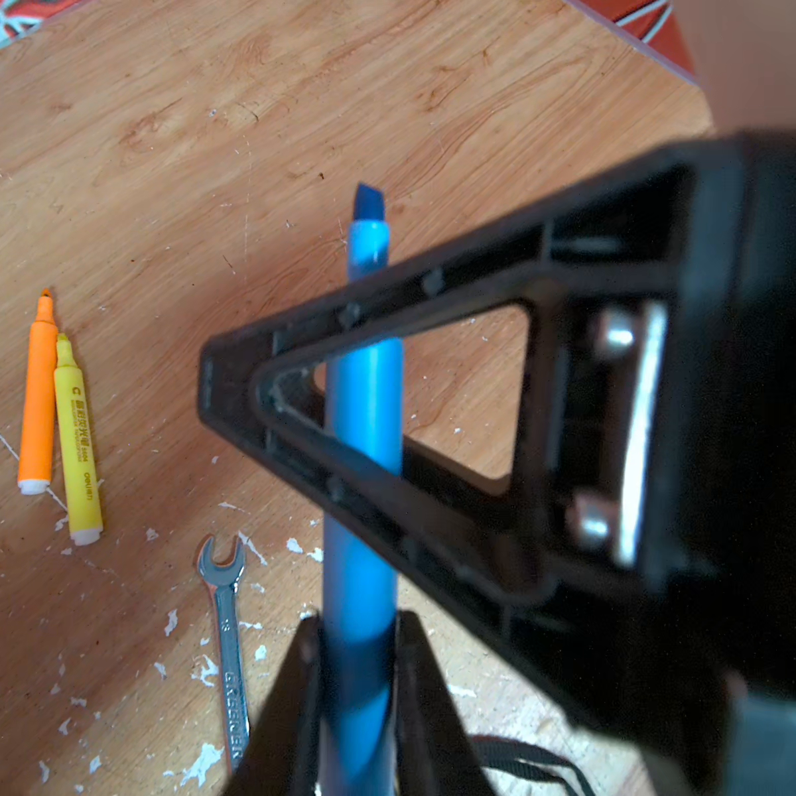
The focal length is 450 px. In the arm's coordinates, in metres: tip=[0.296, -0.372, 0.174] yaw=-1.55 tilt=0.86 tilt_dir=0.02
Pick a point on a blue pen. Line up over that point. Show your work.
Blue pen: pixel (364, 413)
Going straight down, the gripper lands at: (346, 641)
Offset right in the image ~ 0.003 m
Offset up in the image ~ 0.037 m
Image right, in the arm's axes = (cos(yaw), sin(yaw)) = (cos(-1.55), sin(-1.55)) = (0.021, -1.000)
Image up, in the arm's axes = (-sin(yaw), cos(yaw)) = (1.000, 0.021)
Move = offset right * image right + offset up * image up = 0.003 * (0.021, -1.000) + 0.037 * (1.000, 0.021) = (0.037, -0.002) m
Target = tip + move = (0.296, -0.372) + (0.037, -0.002) = (0.333, -0.374) m
Length of the move = sqrt(0.037**2 + (-0.002)**2) = 0.037 m
Lined up to begin with (within 0.02 m)? 0.037 >= 0.02, so no
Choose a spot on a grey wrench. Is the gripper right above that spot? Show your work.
Grey wrench: pixel (226, 633)
Going straight down, the gripper lands at: (346, 641)
Offset right in the image ~ -0.061 m
Offset up in the image ~ -0.013 m
Image right, in the arm's axes = (cos(yaw), sin(yaw)) = (cos(-1.55), sin(-1.55)) = (0.021, -1.000)
Image up, in the arm's axes = (-sin(yaw), cos(yaw)) = (1.000, 0.021)
Move = offset right * image right + offset up * image up = -0.061 * (0.021, -1.000) + (-0.013) * (1.000, 0.021) = (-0.014, 0.061) m
Target = tip + move = (0.296, -0.372) + (-0.014, 0.061) = (0.282, -0.311) m
Length of the move = sqrt((-0.014)**2 + 0.061**2) = 0.063 m
Lined up (within 0.02 m)? 0.063 >= 0.02, so no
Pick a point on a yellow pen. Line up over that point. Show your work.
Yellow pen: pixel (77, 448)
Going straight down, the gripper lands at: (346, 641)
Offset right in the image ~ -0.151 m
Offset up in the image ~ 0.076 m
Image right, in the arm's axes = (cos(yaw), sin(yaw)) = (cos(-1.55), sin(-1.55)) = (0.021, -1.000)
Image up, in the arm's axes = (-sin(yaw), cos(yaw)) = (1.000, 0.021)
Move = offset right * image right + offset up * image up = -0.151 * (0.021, -1.000) + 0.076 * (1.000, 0.021) = (0.073, 0.153) m
Target = tip + move = (0.296, -0.372) + (0.073, 0.153) = (0.369, -0.219) m
Length of the move = sqrt(0.073**2 + 0.153**2) = 0.170 m
Lined up to begin with (within 0.02 m)? 0.170 >= 0.02, so no
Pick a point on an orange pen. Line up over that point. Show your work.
Orange pen: pixel (38, 400)
Going straight down, the gripper lands at: (346, 641)
Offset right in the image ~ -0.181 m
Offset up in the image ~ 0.104 m
Image right, in the arm's axes = (cos(yaw), sin(yaw)) = (cos(-1.55), sin(-1.55)) = (0.021, -1.000)
Image up, in the arm's axes = (-sin(yaw), cos(yaw)) = (1.000, 0.021)
Move = offset right * image right + offset up * image up = -0.181 * (0.021, -1.000) + 0.104 * (1.000, 0.021) = (0.100, 0.183) m
Target = tip + move = (0.296, -0.372) + (0.100, 0.183) = (0.396, -0.189) m
Length of the move = sqrt(0.100**2 + 0.183**2) = 0.209 m
Lined up to begin with (within 0.02 m)? 0.209 >= 0.02, so no
